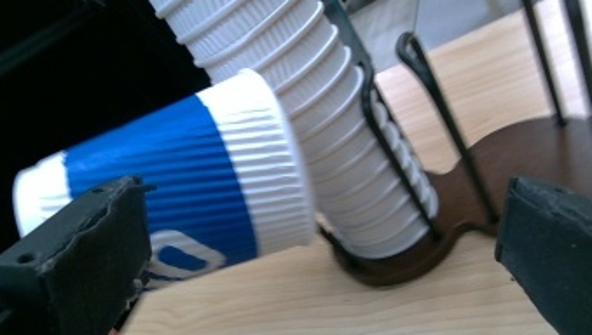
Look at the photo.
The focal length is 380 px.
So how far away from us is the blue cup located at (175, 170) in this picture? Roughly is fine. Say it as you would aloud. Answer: thirteen centimetres
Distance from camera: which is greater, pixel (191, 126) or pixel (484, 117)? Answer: pixel (484, 117)
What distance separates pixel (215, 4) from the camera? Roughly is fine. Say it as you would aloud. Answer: eighteen centimetres
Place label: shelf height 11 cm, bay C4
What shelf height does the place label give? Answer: 11 cm
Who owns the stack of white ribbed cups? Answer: I can't tell from the photo who owns them.
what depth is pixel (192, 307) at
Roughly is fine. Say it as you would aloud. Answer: thirty-eight centimetres
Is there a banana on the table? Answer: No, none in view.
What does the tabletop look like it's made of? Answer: It looks like light-coloured wood or a wood-look surface.
